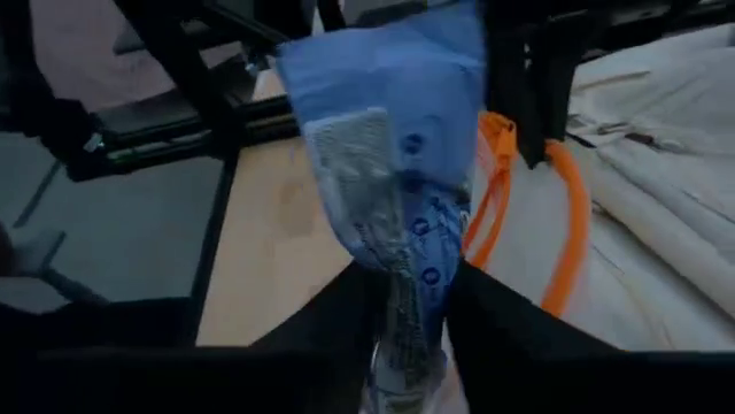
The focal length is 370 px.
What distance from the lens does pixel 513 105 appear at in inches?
8.15

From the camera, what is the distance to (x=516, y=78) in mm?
204

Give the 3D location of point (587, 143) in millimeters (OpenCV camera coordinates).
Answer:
(202, -61, 343)

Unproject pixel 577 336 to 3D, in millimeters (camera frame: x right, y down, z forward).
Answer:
(35, 21, 62)

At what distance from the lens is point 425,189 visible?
0.080 metres

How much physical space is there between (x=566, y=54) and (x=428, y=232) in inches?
6.81

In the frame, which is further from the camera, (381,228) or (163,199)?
(163,199)

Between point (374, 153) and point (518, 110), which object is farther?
point (518, 110)

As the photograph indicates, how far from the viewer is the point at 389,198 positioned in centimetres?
8.0

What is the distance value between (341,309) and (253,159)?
0.482 m

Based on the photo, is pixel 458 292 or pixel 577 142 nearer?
pixel 458 292

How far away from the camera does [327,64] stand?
7.5cm

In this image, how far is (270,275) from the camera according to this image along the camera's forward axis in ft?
1.320

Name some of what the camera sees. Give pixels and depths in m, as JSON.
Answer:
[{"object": "blue packet", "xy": [391, 161], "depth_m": 0.078}]

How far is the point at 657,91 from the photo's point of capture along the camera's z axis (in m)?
0.367

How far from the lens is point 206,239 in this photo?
45.3cm

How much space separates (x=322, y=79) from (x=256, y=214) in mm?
406

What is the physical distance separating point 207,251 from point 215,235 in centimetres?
2.2
